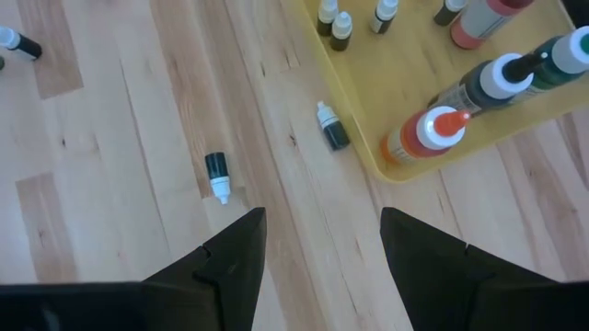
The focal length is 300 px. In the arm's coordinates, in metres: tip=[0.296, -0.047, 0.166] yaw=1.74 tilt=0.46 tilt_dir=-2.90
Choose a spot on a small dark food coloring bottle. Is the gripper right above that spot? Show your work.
Small dark food coloring bottle: at (332, 127)
Where the gripper would land: (313, 206)
Offset right in the picture ≈ 0.018 m
Offset up in the picture ≈ 0.073 m
Picture right, in the arm's axes = (cos(yaw), sin(yaw)) = (cos(1.74), sin(1.74)) = (-0.168, 0.986)
Picture up, in the arm's axes = (-sin(yaw), cos(yaw)) = (-0.986, -0.168)
Move = offset right · picture right + offset up · picture up = 0.018 · (-0.168, 0.986) + 0.073 · (-0.986, -0.168) = (-0.075, 0.005) m
Goal = tip + move = (0.296, -0.047) + (-0.075, 0.005) = (0.221, -0.042) m
Distance to move = √((-0.075)² + 0.005²) = 0.075 m
Lined up (within 0.02 m)? 0.075 ≥ 0.02, so no
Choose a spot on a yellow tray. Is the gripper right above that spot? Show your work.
Yellow tray: at (385, 76)
Where the gripper would land: (313, 206)
Offset right in the picture ≈ 0.071 m
Offset up in the picture ≈ 0.127 m
Picture right, in the arm's axes = (cos(yaw), sin(yaw)) = (cos(1.74), sin(1.74)) = (-0.168, 0.986)
Picture up, in the arm's axes = (-sin(yaw), cos(yaw)) = (-0.986, -0.168)
Move = offset right · picture right + offset up · picture up = 0.071 · (-0.168, 0.986) + 0.127 · (-0.986, -0.168) = (-0.137, 0.049) m
Goal = tip + move = (0.296, -0.047) + (-0.137, 0.049) = (0.159, 0.002) m
Distance to move = √((-0.137)² + 0.049²) = 0.145 m
Lined up (within 0.02 m)? 0.145 ≥ 0.02, so no
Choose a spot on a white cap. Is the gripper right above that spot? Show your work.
White cap: at (569, 50)
Where the gripper would land: (313, 206)
Offset right in the picture ≈ 0.168 m
Offset up in the picture ≈ 0.105 m
Picture right, in the arm's axes = (cos(yaw), sin(yaw)) = (cos(1.74), sin(1.74)) = (-0.168, 0.986)
Picture up, in the arm's axes = (-sin(yaw), cos(yaw)) = (-0.986, -0.168)
Move = offset right · picture right + offset up · picture up = 0.168 · (-0.168, 0.986) + 0.105 · (-0.986, -0.168) = (-0.132, 0.148) m
Goal = tip + move = (0.296, -0.047) + (-0.132, 0.148) = (0.164, 0.101) m
Distance to move = √((-0.132)² + 0.148²) = 0.198 m
Lined up (within 0.02 m)? 0.198 ≥ 0.02, so no
